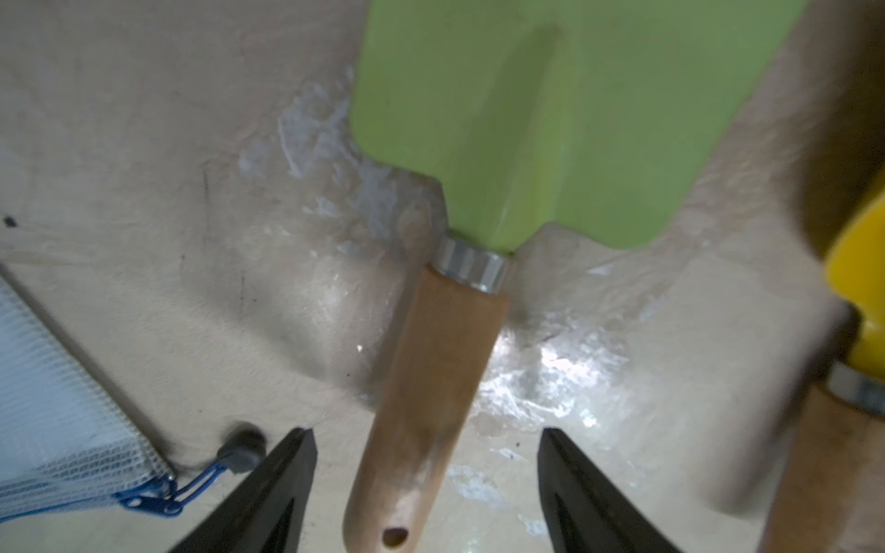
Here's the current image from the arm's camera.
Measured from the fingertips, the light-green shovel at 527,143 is 8.3 centimetres away.
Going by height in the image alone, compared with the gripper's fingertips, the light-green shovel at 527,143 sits higher.
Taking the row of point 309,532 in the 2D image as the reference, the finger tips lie above it.
